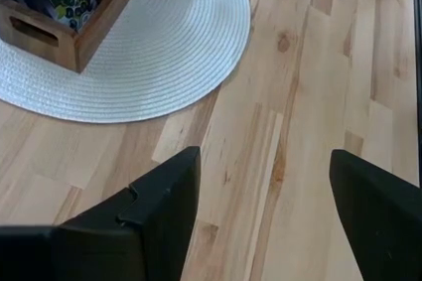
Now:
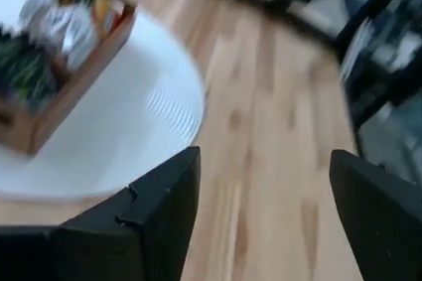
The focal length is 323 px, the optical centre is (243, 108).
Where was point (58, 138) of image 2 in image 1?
[102, 57]
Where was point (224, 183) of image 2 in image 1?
[267, 108]
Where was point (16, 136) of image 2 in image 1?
[62, 55]
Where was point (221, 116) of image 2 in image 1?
[270, 35]
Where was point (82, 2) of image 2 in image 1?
out of view
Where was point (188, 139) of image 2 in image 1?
[232, 60]
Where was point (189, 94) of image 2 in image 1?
[235, 10]
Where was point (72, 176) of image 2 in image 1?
[117, 96]
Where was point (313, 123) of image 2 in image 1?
[372, 46]
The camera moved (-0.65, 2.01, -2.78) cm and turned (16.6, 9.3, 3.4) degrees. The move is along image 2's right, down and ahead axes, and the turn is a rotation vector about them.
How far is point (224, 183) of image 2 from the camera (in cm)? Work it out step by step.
In image 1: (267, 108)
Lens distortion: small
With the camera's turn undone = (267, 108) rotated by (-16.6, -9.3, -3.4) degrees = (217, 205)
Parallax in y = 205 − 183 = 22 px
Pixels from centre = 205 − 108 = 97 px
Depth = (focal length × move down − pixels from centre × move ahead) ÷ parallax = (323 × 2.01 − 97 × (-2.78)) ÷ 22 = (649.23 − (-269.66)) ÷ 22 = 918.89 ÷ 22 = 41.8 cm
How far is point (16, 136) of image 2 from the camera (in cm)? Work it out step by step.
In image 1: (62, 55)
Lens distortion: small
With the camera's turn undone = (62, 55) rotated by (-16.6, -9.3, -3.4) degrees = (-15, 163)
Parallax in x = -15 − 16 = -31 px
Pixels from centre = -15 − 243 = -258 px
Depth = (focal length × move right − pixels from centre × move ahead) ÷ parallax = (323 × (-0.65) − (-258) × (-2.78)) ÷ (-31) = (-209.95 − 717.24) ÷ (-31) = -927.19 ÷ (-31) = 29.9 cm
